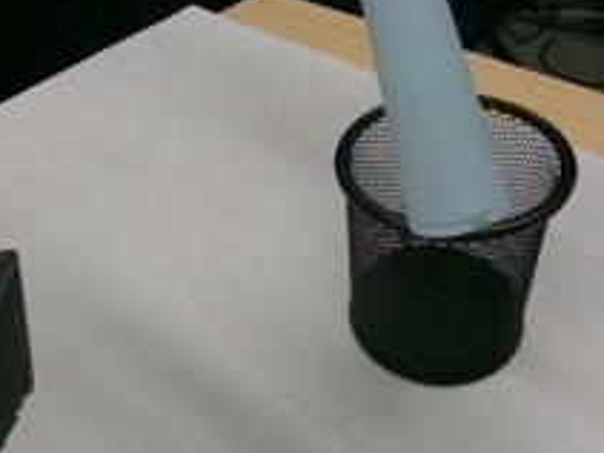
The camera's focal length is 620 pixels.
<question>Of the two, pixel (485,75) and pixel (135,239), which one is farther back?</question>
<answer>pixel (485,75)</answer>
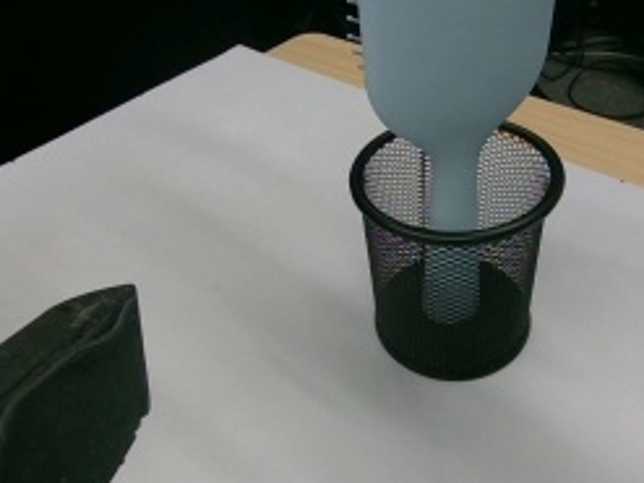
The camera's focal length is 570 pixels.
<question>Of the two, pixel (254,460) and pixel (439,71), which one is farther back?</question>
<answer>pixel (254,460)</answer>
